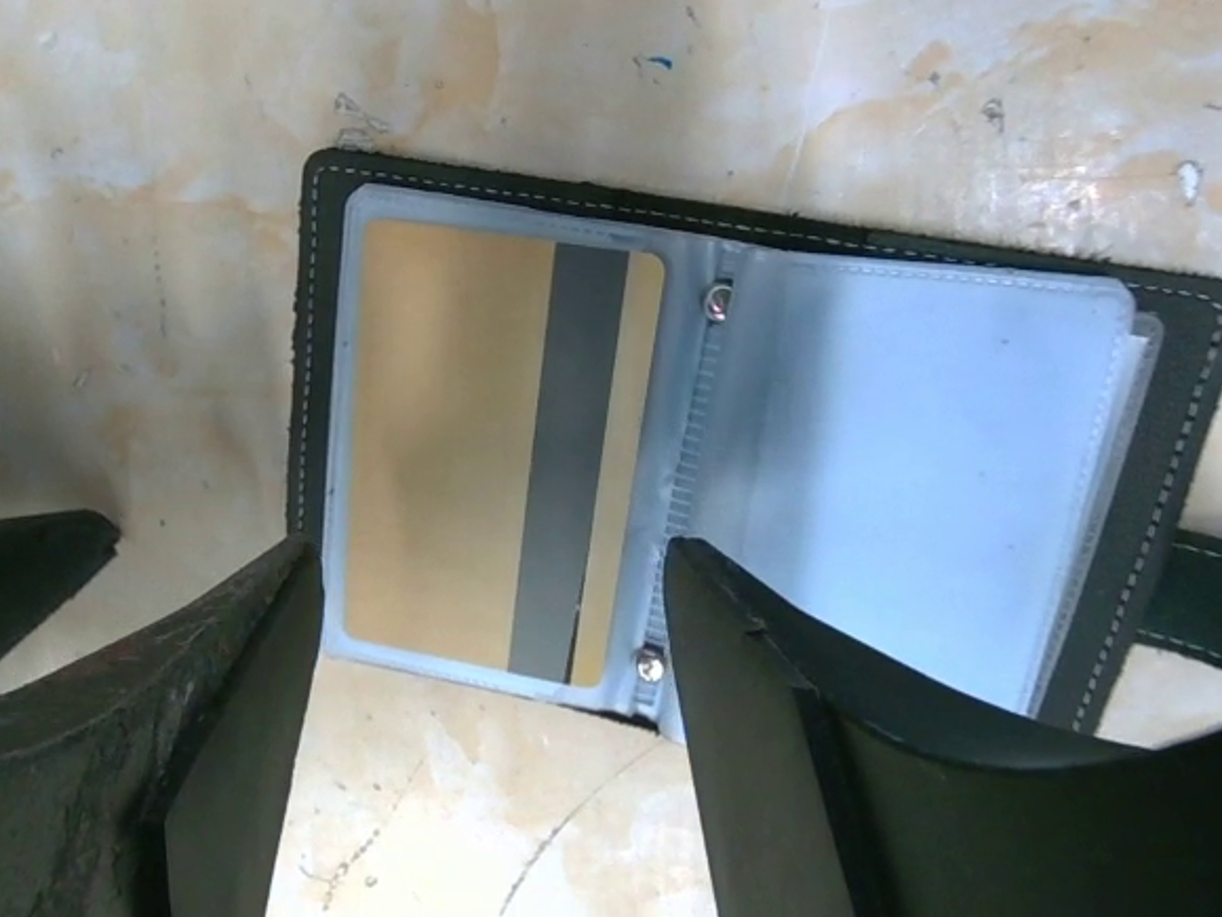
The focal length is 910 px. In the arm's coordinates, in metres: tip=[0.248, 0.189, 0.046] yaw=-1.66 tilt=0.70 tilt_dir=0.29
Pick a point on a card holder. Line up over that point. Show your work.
Card holder: at (609, 369)
Where the gripper would land: (533, 512)
Offset right in the picture: about 0.014 m
Offset up in the picture: about 0.027 m
Picture right, in the arm's axes = (cos(yaw), sin(yaw)) = (cos(-1.66), sin(-1.66)) = (-0.089, -0.996)
Picture up, in the arm's axes = (-sin(yaw), cos(yaw)) = (0.996, -0.089)
Move = offset right * picture right + offset up * picture up = 0.014 * (-0.089, -0.996) + 0.027 * (0.996, -0.089) = (0.026, -0.016) m
Goal = tip + move = (0.248, 0.189) + (0.026, -0.016) = (0.274, 0.173) m
Distance to move = sqrt(0.026^2 + (-0.016)^2) = 0.031 m
Lined up before moving (within 0.02 m)? 0.031 >= 0.02, so no
